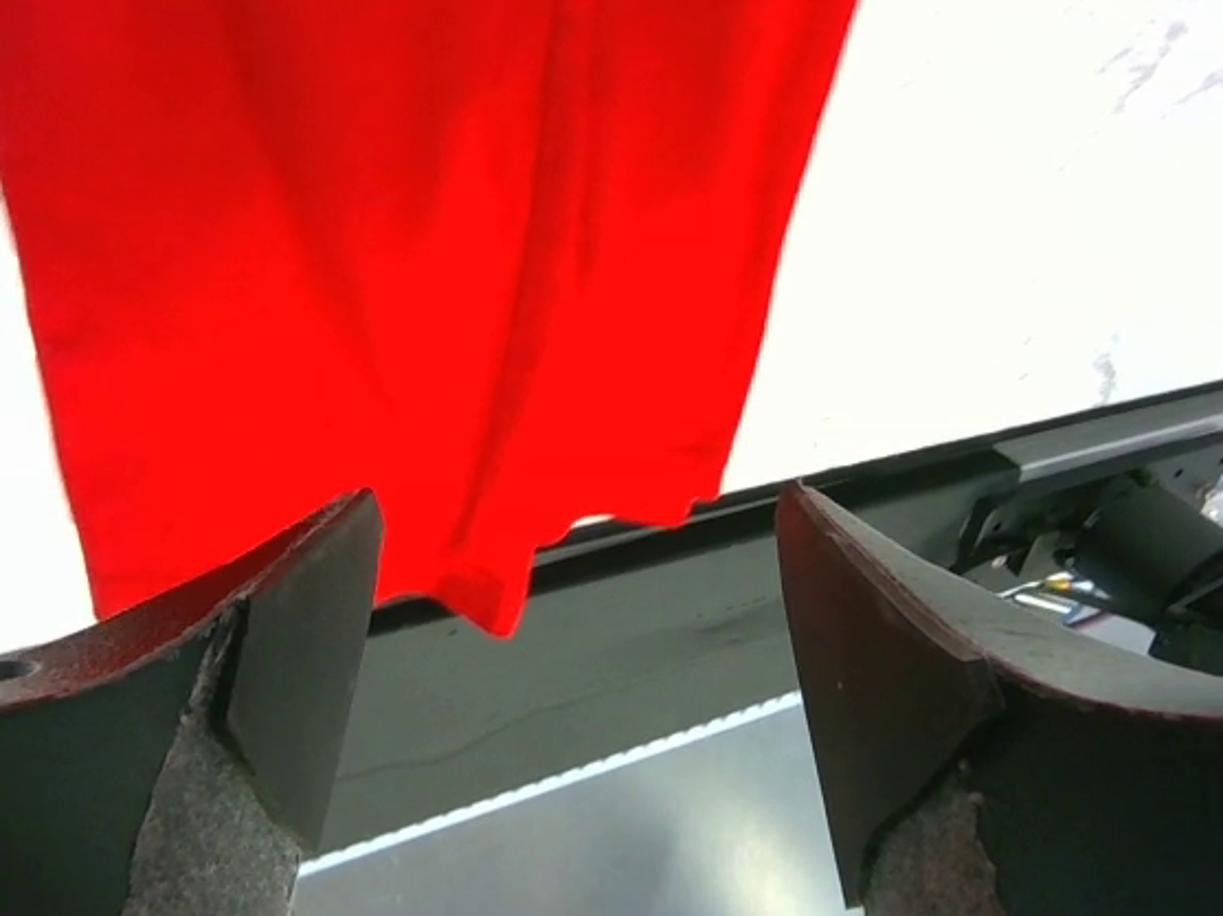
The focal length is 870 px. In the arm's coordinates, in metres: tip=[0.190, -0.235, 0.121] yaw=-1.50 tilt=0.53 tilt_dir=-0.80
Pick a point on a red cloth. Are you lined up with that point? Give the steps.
Red cloth: pixel (402, 172)
Where the gripper would land: (417, 290)
Error right in the image ≈ 0.000 m
Error up in the image ≈ 0.032 m
Image right, in the arm's axes = (cos(yaw), sin(yaw)) = (cos(-1.50), sin(-1.50)) = (0.071, -0.997)
Image up, in the arm's axes = (-sin(yaw), cos(yaw)) = (0.997, 0.071)
Move = error right × image right + error up × image up = 0.000 × (0.071, -0.997) + 0.032 × (0.997, 0.071) = (0.032, 0.002) m
Target = tip + move = (0.190, -0.235) + (0.032, 0.002) = (0.222, -0.233) m
Distance to move = √(0.032² + 0.002²) = 0.032 m
Lined up (within 0.02 m)? 0.032 ≥ 0.02, so no
